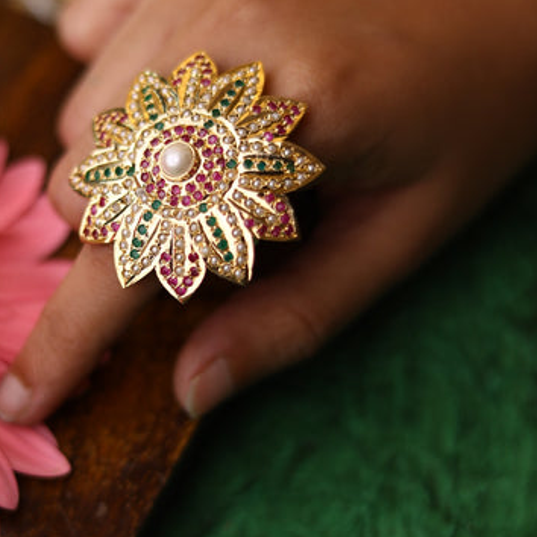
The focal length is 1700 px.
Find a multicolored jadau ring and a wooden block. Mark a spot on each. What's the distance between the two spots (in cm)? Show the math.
Multicolored jadau ring: pixel (194, 175), depth: about 34.7 cm
Wooden block: pixel (140, 364), depth: about 38.6 cm
Offset across the image: about 4.3 cm
Depth offset = 38.6 - 34.7 = 3.9 cm
Distance = sqrt(offset across the image^2 + depth offset^2) = sqrt(4.3^2 + 3.9^2) = 5.8 cm
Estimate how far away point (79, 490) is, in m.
0.370
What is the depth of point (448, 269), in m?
0.436
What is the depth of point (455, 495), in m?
0.410
